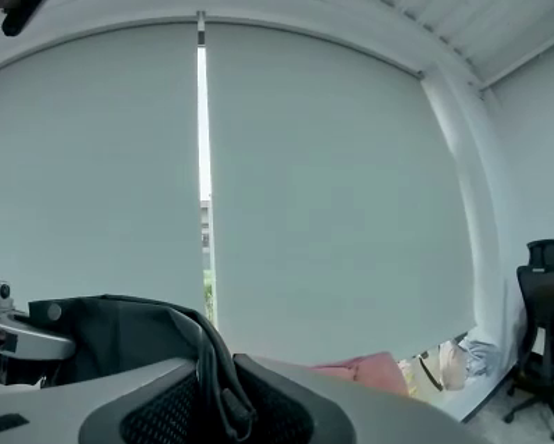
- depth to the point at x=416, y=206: 112.7 cm.
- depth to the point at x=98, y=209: 58.5 cm.
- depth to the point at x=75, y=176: 57.5 cm.
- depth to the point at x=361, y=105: 115.6 cm.
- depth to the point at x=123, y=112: 69.4 cm.
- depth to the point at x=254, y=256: 75.1 cm.
